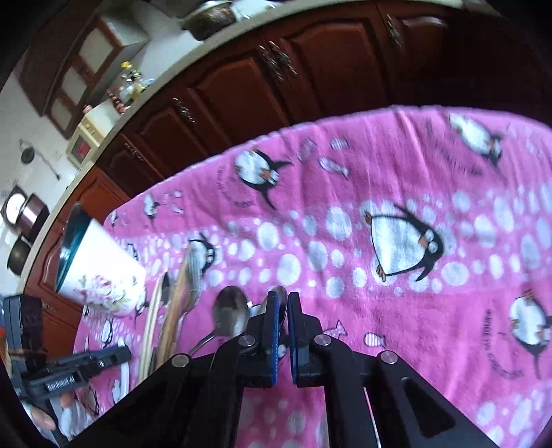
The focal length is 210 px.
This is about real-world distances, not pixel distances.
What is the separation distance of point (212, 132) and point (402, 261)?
2.928ft

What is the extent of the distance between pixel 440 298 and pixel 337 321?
0.219 ft

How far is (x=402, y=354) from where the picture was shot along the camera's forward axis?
0.304 feet

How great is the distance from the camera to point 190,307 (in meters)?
0.184

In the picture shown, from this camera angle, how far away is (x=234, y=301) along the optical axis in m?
0.159

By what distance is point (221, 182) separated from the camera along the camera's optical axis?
19.8 centimetres

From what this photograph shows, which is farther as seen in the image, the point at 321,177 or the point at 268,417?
the point at 321,177

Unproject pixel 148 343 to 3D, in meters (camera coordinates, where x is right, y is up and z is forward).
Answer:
(-0.139, -0.105, 0.181)

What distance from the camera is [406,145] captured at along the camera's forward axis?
119 mm

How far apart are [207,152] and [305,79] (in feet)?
1.753

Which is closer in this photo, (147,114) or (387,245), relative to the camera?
(387,245)

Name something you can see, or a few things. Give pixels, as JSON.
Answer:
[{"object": "metal spoon", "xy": [282, 299]}]

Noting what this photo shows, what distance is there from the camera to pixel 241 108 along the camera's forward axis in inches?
26.77

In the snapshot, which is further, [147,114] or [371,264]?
[147,114]

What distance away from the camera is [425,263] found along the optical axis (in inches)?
4.38

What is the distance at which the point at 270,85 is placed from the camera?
0.595m

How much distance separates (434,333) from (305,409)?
8.7 cm

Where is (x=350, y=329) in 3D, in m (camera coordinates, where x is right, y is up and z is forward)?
(0.044, -0.051, 0.116)
